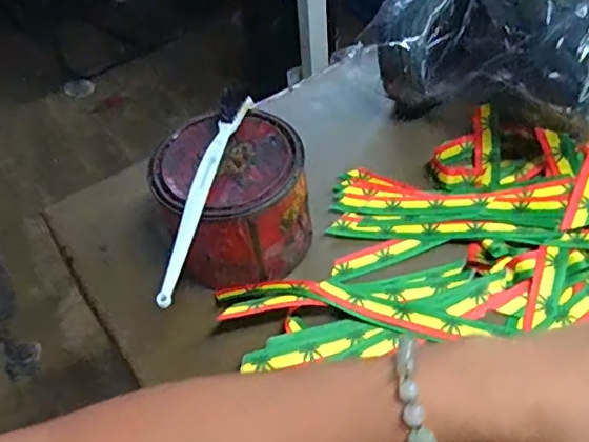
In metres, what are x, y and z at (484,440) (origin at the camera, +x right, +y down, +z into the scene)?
(0.074, 0.085, 0.230)

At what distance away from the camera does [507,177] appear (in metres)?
0.47

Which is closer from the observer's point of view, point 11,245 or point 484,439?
point 484,439

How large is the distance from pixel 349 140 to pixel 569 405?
0.36 metres

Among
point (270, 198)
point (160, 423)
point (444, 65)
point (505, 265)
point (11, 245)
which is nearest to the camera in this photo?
point (160, 423)

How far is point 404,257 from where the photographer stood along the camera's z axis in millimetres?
440

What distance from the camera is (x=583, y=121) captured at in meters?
0.41

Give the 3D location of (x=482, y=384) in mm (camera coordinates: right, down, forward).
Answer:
(74, 64, 232)

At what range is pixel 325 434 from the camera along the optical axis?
0.821 ft

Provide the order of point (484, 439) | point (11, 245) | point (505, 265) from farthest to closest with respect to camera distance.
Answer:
point (11, 245), point (505, 265), point (484, 439)

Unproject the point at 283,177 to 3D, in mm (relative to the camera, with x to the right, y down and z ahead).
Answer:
(-7, -28, 385)

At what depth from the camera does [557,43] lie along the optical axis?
40.8 cm

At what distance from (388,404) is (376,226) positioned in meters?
0.23

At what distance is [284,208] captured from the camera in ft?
1.29

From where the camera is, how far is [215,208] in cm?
37.4

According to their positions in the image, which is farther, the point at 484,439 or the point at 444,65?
the point at 444,65

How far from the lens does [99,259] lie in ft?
1.54

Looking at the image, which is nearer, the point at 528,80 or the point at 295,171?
the point at 295,171

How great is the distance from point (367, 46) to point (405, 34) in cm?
3.8

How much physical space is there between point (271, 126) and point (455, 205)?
0.15 metres

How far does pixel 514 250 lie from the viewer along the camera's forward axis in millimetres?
427

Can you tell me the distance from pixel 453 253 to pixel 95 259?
27.9cm

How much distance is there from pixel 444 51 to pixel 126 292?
31.8 centimetres
